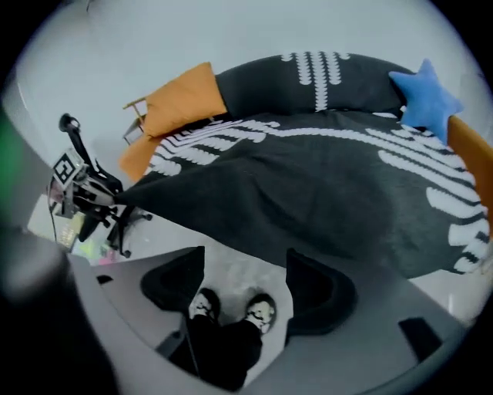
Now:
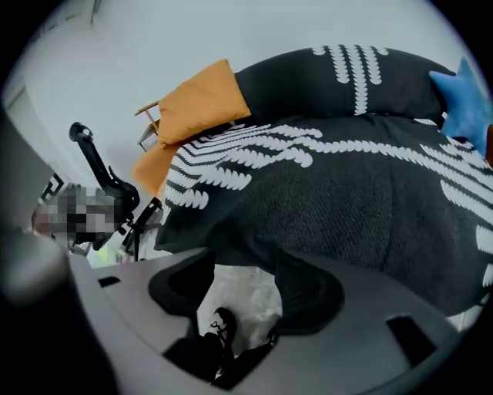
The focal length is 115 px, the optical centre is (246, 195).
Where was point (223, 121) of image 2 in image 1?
[202, 117]
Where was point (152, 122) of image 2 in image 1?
[139, 116]
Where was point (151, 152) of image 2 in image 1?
[136, 143]
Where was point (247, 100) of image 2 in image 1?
[225, 99]
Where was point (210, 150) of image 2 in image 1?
[190, 142]
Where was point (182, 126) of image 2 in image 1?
[166, 121]
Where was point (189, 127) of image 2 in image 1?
[173, 122]
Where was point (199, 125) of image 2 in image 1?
[181, 120]
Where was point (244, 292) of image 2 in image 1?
[221, 269]
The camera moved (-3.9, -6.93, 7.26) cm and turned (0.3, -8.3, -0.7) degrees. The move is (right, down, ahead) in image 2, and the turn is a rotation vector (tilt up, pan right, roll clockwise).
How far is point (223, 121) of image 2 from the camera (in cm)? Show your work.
In image 1: (202, 117)
Lens distortion: too large to triangulate
Depth: about 46.1 cm
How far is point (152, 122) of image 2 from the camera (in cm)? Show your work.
In image 1: (139, 116)
Lens distortion: too large to triangulate
Depth: about 54.4 cm
